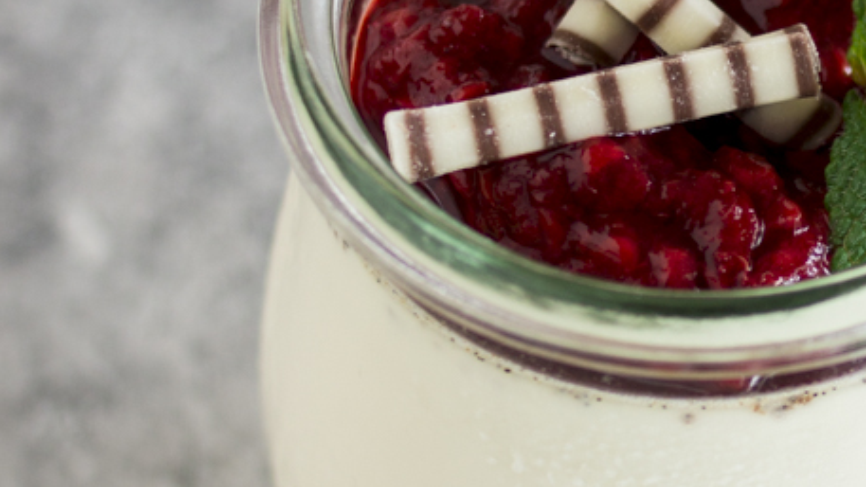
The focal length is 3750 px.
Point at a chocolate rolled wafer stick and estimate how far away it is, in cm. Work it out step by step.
Location: (605, 105)
Edge pixels: (389, 144), (815, 59)
Apparent size = √((815 - 389)² + (144 - 59)²) = 434 px
Physical size ≈ 3.2 cm
Distance from the camera = focal length × physical size / apparent size = 3750 × 3.2 / 434 = 27.6 cm
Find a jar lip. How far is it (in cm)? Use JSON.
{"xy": [628, 307], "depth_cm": 27.3}
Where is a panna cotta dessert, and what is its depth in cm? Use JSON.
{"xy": [690, 262], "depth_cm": 28.3}
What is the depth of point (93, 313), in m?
0.377
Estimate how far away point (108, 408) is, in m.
0.370
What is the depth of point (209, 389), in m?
0.373
